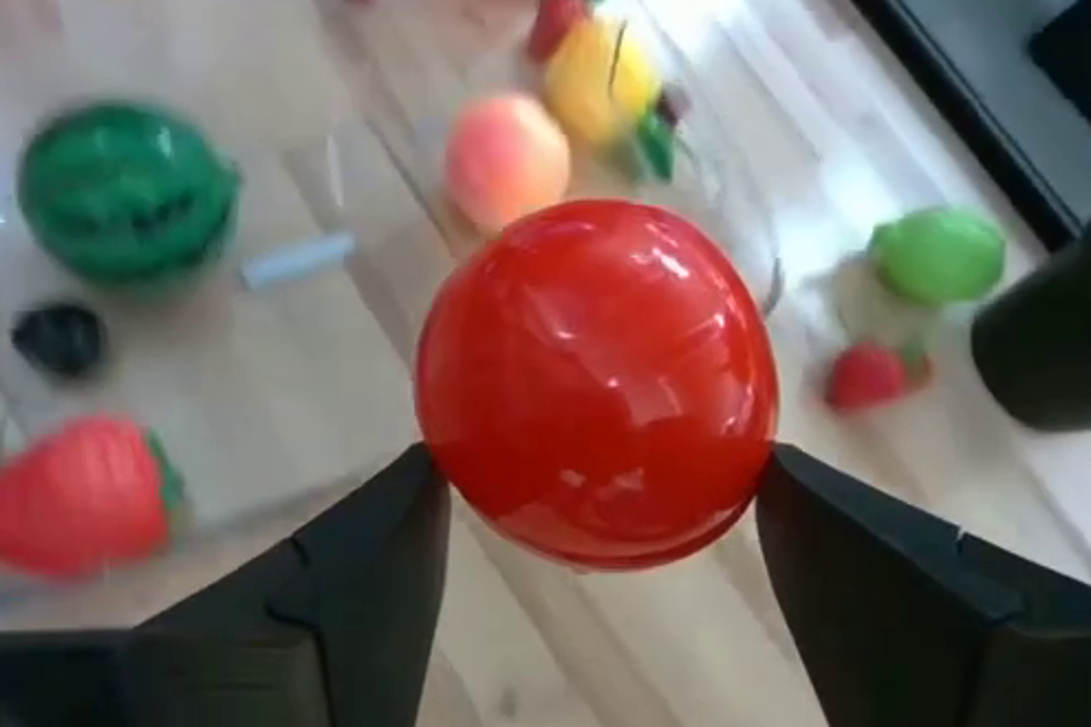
(1) If a waterline drawn on the image rose steadily from its bottom edge, which of the red strawberry toy or the glossy red ball-shaped toy fruit at pixel (596,382) would it reach first?
Solution: the red strawberry toy
(2) Were the two exactly the same model, which would appear bigger in this gripper's view, the red strawberry toy or the glossy red ball-shaped toy fruit at pixel (596,382)?
Solution: the glossy red ball-shaped toy fruit
(3) Which way, right or left, should the view swing so the shot moves off the red strawberry toy and onto the glossy red ball-shaped toy fruit at pixel (596,382)?
Solution: right
(4) After mirroring the image left-to-right, would the glossy red ball-shaped toy fruit at pixel (596,382) sit to the left or right of the red strawberry toy?
Solution: left
(5) Which of the glossy red ball-shaped toy fruit at pixel (596,382) or the red strawberry toy leaves more empty space between itself and the top of the image?
Solution: the red strawberry toy
